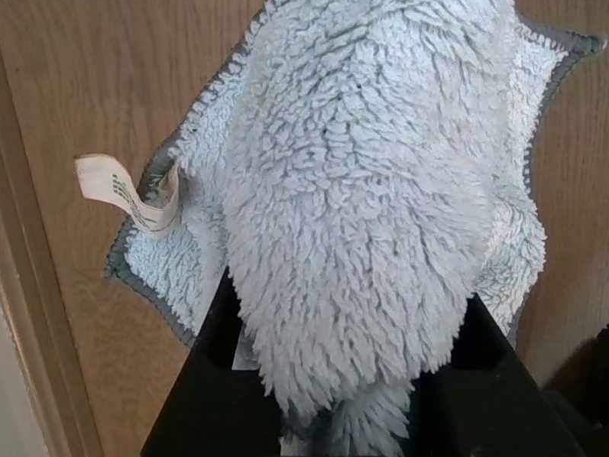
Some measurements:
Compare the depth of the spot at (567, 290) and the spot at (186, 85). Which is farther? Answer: The spot at (567, 290).
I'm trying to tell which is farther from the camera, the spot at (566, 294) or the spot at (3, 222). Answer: The spot at (566, 294).
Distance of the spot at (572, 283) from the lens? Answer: 520 millimetres.
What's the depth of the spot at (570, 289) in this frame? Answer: 523 millimetres.
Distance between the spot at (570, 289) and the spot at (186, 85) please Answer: 433 millimetres.
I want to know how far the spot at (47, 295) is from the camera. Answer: 490 millimetres.
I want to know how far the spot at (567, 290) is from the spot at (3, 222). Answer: 547 millimetres.
